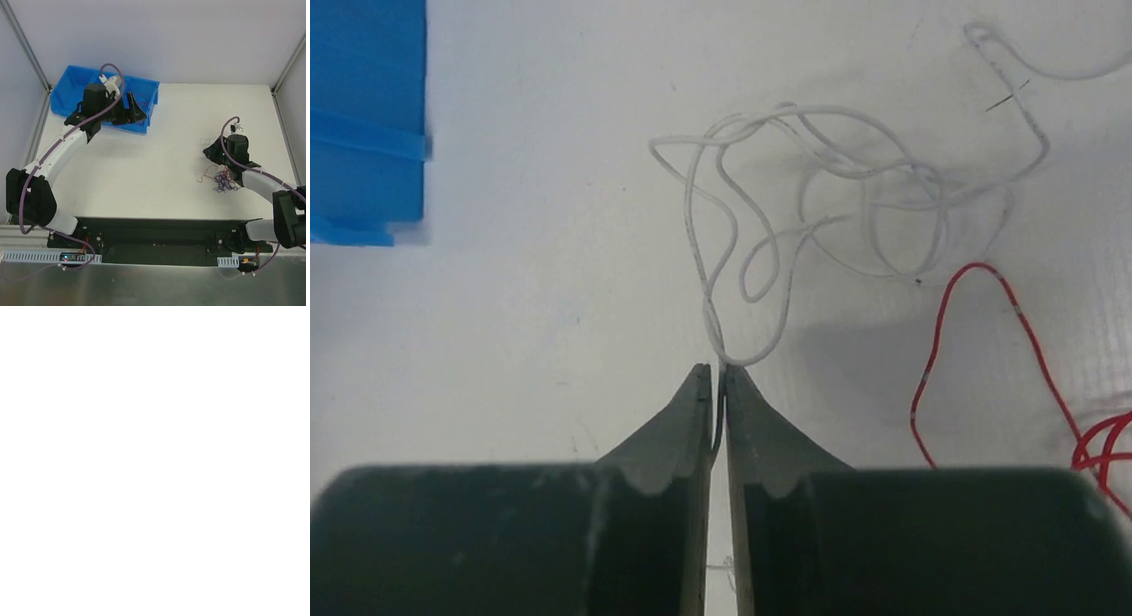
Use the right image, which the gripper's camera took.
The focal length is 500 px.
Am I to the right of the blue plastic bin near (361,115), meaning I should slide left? Yes.
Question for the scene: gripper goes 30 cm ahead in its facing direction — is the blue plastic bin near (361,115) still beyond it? No.
